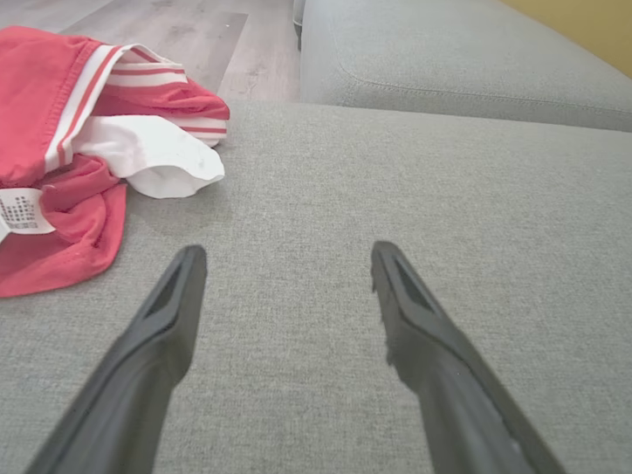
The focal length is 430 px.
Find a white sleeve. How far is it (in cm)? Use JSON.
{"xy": [156, 155], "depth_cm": 24.5}
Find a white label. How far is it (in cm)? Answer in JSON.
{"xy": [9, 212], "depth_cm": 20.3}
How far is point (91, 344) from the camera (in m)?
0.193
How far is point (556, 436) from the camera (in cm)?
17.4
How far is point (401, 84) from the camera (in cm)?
63.0
